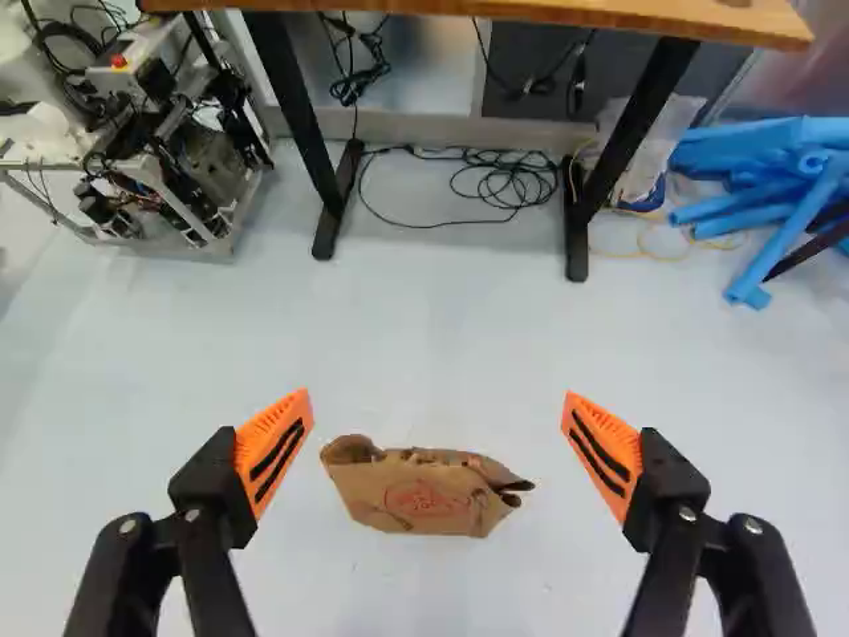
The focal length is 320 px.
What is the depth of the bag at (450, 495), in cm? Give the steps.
Physical size: about 32.9 cm
Edge pixels: (330, 476), (519, 506)
Size in pixels = sqrt((519 - 330)^2 + (506 - 476)^2) = 191 px
Distance = focal length * physical size / size in pixels = 320 * 32.9 / 191 = 55.1 cm
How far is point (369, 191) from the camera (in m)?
1.215
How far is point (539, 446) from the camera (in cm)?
86.3
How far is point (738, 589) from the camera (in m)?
0.095
